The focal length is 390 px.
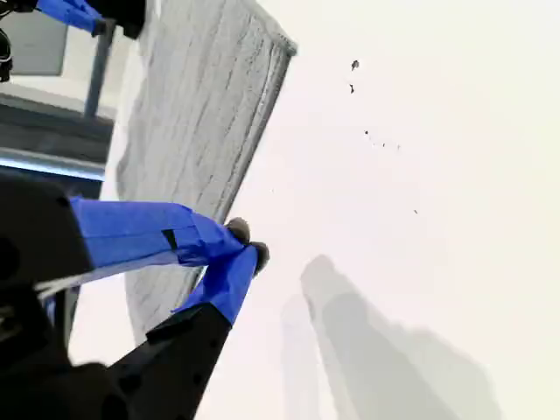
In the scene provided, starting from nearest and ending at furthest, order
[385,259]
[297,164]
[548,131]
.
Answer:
[548,131], [385,259], [297,164]

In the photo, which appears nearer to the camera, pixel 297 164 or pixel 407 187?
pixel 407 187

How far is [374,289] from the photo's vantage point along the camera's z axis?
4.92 inches

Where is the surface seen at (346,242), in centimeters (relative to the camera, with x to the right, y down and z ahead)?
(2.2, 1.2, 13.9)

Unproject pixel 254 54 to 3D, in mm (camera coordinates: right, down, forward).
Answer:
(-16, -85, 219)

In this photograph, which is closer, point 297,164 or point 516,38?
point 516,38

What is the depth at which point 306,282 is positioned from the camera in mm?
156

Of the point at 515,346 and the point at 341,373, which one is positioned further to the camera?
the point at 341,373

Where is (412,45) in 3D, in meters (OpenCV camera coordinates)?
(0.041, -0.052, 0.125)

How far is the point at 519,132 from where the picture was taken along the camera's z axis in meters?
0.093

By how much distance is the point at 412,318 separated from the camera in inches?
4.41

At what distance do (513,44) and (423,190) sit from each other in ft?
0.138

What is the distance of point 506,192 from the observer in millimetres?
94

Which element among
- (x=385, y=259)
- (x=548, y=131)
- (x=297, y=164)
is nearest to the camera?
(x=548, y=131)

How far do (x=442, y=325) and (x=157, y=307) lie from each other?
253 millimetres

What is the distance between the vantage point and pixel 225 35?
0.865ft

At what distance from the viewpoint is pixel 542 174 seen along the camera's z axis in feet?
0.288

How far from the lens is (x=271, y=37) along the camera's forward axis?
7.98 inches

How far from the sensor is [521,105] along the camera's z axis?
0.307 feet

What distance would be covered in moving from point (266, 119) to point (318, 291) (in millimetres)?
96

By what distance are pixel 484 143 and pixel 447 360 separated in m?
0.056

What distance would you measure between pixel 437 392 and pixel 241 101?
0.585ft

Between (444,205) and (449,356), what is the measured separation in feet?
0.129
